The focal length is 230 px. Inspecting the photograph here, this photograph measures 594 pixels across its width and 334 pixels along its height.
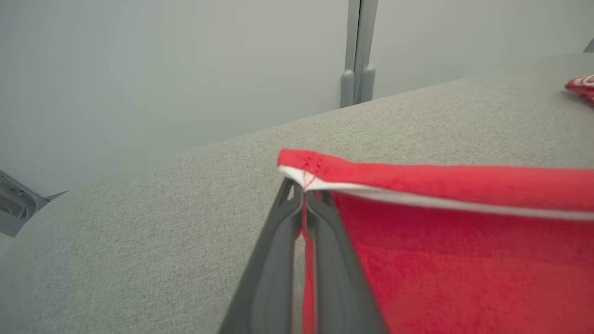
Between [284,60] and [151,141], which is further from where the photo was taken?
[151,141]

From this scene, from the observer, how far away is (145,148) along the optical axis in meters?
0.633

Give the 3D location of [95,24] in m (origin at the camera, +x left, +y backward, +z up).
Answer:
(0.383, -0.412, 0.260)

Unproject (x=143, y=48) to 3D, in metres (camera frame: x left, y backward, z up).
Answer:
(0.320, -0.466, 0.235)

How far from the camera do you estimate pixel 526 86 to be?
0.328m

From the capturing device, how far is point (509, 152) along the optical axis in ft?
0.777

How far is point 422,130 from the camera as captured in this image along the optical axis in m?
0.278

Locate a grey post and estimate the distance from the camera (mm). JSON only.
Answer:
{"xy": [360, 53], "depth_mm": 618}

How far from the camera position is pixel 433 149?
252 millimetres

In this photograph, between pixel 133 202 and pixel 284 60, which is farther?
pixel 284 60

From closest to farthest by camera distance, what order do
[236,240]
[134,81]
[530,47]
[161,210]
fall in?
[236,240]
[161,210]
[134,81]
[530,47]

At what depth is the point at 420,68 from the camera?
2.301 ft

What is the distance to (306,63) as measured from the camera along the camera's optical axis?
0.593 meters

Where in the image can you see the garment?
(463, 241)

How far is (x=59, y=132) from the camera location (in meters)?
0.530

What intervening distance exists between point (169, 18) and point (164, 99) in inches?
7.39

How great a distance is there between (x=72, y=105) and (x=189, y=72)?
0.908ft

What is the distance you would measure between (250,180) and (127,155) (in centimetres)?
57.5

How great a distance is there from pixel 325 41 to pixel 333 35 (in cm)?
2.5
